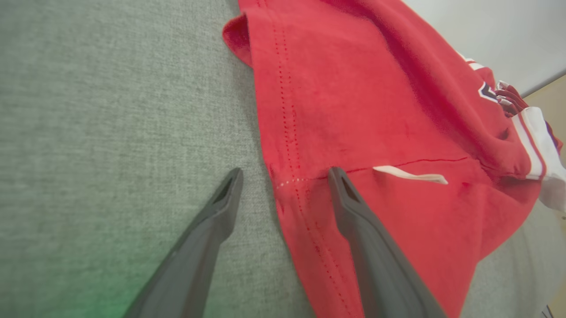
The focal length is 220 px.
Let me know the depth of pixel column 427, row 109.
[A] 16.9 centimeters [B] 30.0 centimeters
A
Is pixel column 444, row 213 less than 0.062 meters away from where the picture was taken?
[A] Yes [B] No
B
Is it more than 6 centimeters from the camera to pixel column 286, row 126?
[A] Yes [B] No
A
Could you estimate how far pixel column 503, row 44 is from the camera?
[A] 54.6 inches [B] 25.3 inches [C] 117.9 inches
B
